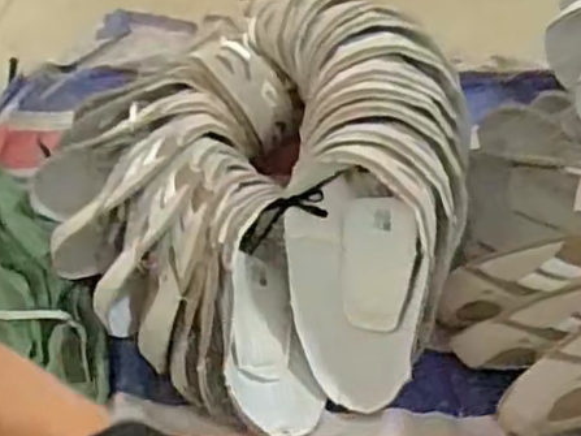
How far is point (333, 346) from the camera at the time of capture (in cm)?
83.1

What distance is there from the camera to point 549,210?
36.22 inches

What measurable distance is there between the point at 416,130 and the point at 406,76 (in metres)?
0.071

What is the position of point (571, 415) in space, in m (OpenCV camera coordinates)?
(0.246, 0.173, 0.753)

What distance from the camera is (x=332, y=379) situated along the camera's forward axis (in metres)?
0.825

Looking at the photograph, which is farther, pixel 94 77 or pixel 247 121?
pixel 94 77

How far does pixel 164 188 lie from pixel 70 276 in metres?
0.148

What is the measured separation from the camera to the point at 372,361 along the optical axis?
0.820 metres

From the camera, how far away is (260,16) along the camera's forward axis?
101.7cm

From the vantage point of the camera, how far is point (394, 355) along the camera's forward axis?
0.819 meters

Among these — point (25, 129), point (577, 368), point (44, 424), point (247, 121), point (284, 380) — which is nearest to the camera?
point (44, 424)

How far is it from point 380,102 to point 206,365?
1.004ft

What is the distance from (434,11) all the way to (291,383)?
2.346 feet

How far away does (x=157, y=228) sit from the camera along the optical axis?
839 millimetres

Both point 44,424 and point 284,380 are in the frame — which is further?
point 284,380

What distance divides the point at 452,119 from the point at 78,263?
0.423 meters

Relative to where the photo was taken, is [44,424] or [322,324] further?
[322,324]

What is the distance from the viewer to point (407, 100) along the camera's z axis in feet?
2.729

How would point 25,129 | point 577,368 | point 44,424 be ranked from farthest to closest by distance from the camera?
point 25,129 > point 577,368 > point 44,424

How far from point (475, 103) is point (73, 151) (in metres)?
0.531

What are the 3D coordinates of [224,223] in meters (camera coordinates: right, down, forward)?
(-0.064, 0.005, 0.816)

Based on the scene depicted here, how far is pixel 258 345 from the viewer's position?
84.2cm

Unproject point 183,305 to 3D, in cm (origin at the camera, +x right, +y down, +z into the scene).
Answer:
(-10.1, 8.3, 80.1)
